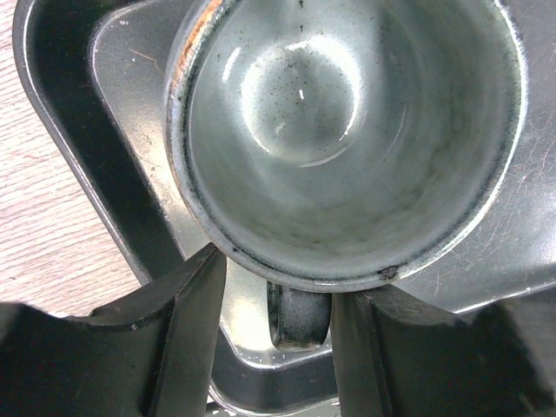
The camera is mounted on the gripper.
* **sensor-to-point (359, 137) distance (mm):** 132
* **point (214, 14) distance from viewpoint (mm):** 72
* **point (169, 32) rearward offset from point (203, 199) (mm):** 48
* **distance from camera to point (284, 33) (mm):** 122
* **farther target (point (248, 40), point (532, 139)):** point (532, 139)
* **Euclidean distance point (359, 137) to point (532, 139) (mm):** 103
